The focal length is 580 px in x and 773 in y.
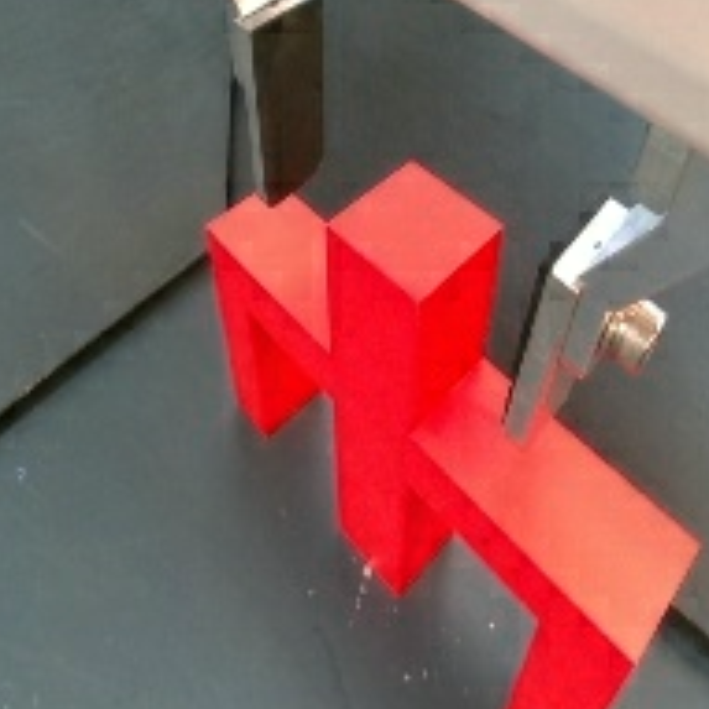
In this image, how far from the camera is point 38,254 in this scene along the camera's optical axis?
24.3 centimetres

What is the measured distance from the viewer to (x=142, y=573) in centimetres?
20.2

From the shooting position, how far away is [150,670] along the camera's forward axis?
7.22 inches

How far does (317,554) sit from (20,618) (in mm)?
102

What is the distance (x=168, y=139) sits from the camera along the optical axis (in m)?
0.278

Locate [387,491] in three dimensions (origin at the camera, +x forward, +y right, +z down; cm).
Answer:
(17.0, 1.0, 3.0)

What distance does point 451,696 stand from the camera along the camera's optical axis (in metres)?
0.179

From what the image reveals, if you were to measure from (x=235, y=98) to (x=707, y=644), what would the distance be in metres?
0.273

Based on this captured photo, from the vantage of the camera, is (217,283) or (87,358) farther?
(87,358)

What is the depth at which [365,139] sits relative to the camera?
258mm

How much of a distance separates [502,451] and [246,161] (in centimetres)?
20.0

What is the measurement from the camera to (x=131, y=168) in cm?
26.7

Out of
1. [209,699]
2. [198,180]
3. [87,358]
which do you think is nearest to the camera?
[209,699]

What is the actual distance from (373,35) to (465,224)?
144 mm

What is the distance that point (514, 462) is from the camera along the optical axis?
0.143m

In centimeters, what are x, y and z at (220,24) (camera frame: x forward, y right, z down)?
(29.8, -6.7, -12.4)

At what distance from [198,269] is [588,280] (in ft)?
0.724

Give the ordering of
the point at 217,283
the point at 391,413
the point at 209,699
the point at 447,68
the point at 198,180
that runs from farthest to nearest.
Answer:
the point at 198,180, the point at 447,68, the point at 217,283, the point at 209,699, the point at 391,413

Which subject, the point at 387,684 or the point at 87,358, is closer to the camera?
the point at 387,684

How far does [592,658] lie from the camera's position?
126mm

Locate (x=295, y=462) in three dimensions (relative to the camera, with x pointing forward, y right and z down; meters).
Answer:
(0.228, -0.023, 0.032)

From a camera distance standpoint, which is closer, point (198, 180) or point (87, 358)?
point (87, 358)

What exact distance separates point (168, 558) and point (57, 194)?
0.128 m
